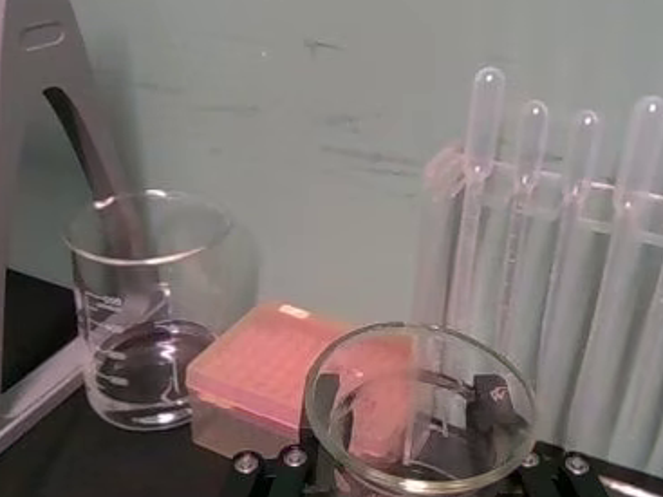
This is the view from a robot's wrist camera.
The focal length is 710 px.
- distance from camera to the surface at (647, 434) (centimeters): 39.8
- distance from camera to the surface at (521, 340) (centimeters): 41.0
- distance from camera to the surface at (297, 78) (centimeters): 40.5
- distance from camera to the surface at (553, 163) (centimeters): 35.4
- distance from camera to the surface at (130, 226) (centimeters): 45.1
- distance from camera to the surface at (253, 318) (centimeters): 44.4
